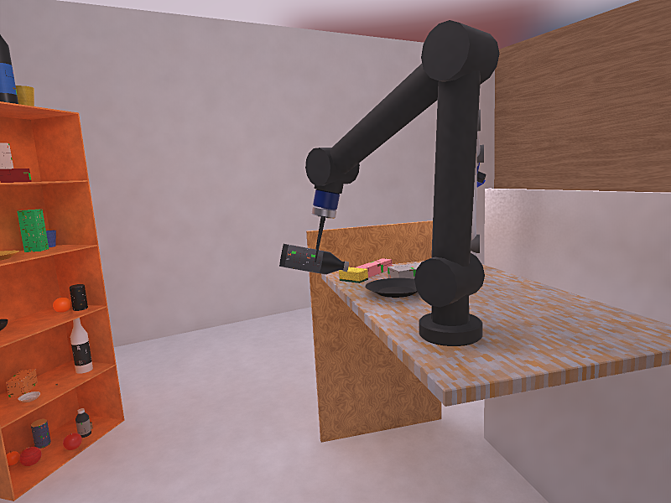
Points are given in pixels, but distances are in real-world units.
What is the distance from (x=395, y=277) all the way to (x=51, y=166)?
5.959 ft

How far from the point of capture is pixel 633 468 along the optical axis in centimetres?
122.8

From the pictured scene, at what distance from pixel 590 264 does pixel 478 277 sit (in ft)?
1.958

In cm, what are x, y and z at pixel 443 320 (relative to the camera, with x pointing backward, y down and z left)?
(-92.9, 14.7, -22.8)

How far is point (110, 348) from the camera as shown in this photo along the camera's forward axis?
7.422 feet

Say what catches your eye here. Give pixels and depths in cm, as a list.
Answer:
- plate (392,287): 138.8 cm
- sponge (354,275): 148.4 cm
- box (377,267): 158.5 cm
- bottle (308,260): 123.2 cm

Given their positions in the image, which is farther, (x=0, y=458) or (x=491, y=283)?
(x=0, y=458)

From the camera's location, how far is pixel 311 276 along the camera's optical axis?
1909mm

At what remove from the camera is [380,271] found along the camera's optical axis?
1.604m

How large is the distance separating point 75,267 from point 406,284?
176.1 cm

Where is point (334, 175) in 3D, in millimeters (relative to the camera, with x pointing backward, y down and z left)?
(-1177, -204, 3)

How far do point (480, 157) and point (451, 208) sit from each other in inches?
31.75

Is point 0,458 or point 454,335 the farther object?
point 0,458

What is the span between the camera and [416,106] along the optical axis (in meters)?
0.930

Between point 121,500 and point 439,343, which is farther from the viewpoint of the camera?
point 121,500

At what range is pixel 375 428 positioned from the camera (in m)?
2.098

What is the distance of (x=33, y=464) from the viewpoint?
1.984 metres

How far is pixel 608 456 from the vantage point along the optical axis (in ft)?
4.303
